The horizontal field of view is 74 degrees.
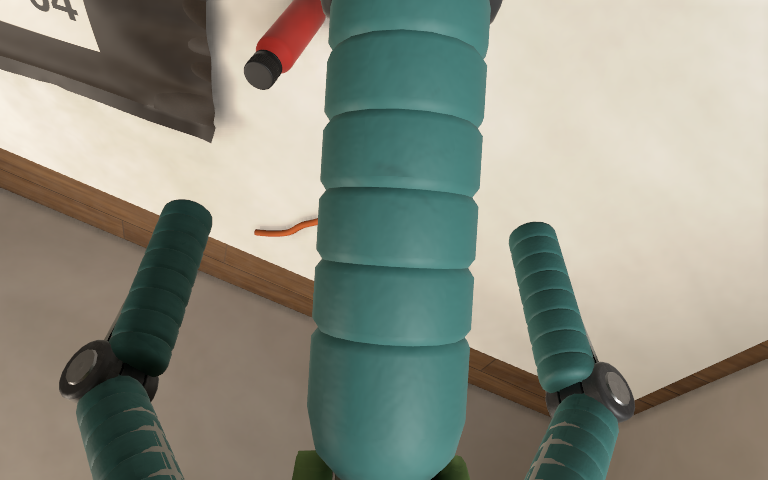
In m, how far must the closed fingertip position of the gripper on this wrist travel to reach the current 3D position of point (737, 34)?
0.343

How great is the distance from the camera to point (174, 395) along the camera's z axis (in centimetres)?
192.4

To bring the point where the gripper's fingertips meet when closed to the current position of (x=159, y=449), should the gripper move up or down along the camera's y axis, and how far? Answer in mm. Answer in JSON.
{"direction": "down", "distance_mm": 63}

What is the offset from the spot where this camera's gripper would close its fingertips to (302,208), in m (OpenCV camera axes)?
(-0.091, -0.013, 0.466)

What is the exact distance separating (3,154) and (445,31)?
8.044 ft

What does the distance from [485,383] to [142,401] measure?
2357 mm

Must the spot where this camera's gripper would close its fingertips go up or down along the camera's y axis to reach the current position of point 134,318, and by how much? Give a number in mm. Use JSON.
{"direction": "down", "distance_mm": 42}

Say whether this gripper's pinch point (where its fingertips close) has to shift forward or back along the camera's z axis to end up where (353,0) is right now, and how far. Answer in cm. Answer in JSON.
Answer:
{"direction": "back", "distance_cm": 8.9}

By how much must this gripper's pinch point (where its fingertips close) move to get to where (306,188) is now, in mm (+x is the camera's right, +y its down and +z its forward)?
(-83, -33, 439)

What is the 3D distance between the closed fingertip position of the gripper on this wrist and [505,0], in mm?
295

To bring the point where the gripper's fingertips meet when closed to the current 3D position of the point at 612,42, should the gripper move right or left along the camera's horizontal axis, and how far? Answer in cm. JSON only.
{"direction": "right", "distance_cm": 16.8}

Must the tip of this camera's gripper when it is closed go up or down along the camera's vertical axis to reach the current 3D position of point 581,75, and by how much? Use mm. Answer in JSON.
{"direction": "up", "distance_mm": 102}

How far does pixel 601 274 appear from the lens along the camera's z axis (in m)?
0.548

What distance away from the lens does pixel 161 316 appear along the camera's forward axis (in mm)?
120

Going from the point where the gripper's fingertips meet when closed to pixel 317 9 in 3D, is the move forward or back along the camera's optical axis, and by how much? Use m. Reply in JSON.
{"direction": "forward", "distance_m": 0.266}

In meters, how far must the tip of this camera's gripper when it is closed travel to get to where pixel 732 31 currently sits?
0.341

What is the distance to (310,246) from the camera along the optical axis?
0.646 metres

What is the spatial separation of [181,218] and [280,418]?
2.023 meters

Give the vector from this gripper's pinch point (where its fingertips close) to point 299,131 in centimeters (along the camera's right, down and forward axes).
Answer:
(-8.1, -8.4, 38.1)

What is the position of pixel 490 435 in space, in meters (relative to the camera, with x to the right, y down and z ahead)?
(0.467, 0.858, 2.250)
